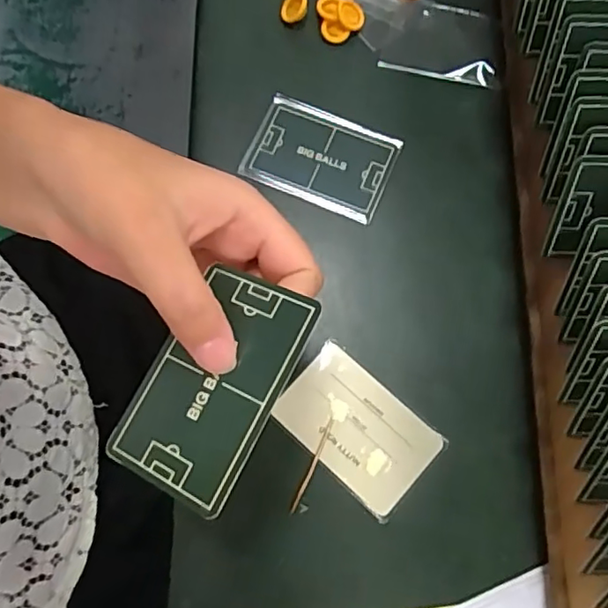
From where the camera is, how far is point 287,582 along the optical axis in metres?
0.305

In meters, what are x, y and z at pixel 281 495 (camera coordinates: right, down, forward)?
(-0.012, 0.106, 0.318)

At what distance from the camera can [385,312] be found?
344mm

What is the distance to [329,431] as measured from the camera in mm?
320

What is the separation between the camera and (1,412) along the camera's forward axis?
0.373 metres

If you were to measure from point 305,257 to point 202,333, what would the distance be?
53 millimetres

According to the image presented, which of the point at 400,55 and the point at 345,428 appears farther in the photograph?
the point at 400,55

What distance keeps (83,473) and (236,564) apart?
0.529 feet

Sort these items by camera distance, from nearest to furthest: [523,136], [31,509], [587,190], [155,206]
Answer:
[155,206] → [587,190] → [523,136] → [31,509]

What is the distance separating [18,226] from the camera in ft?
0.847

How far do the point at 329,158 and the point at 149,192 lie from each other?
173 mm

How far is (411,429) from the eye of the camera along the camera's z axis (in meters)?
0.322

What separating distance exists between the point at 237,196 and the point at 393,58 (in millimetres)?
211

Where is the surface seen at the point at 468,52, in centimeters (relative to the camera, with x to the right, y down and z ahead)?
(10.8, -16.6, 38.1)

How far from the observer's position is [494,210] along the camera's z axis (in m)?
0.360

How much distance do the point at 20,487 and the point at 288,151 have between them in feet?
0.910

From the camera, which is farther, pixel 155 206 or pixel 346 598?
pixel 346 598

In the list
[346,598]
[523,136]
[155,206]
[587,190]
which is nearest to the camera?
[155,206]

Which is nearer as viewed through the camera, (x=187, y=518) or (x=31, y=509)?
(x=187, y=518)

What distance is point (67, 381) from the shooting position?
0.425 meters

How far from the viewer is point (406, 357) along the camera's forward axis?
1.104 ft

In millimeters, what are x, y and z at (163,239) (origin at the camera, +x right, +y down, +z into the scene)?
(-50, -23, 206)

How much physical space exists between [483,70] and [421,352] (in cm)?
18.8
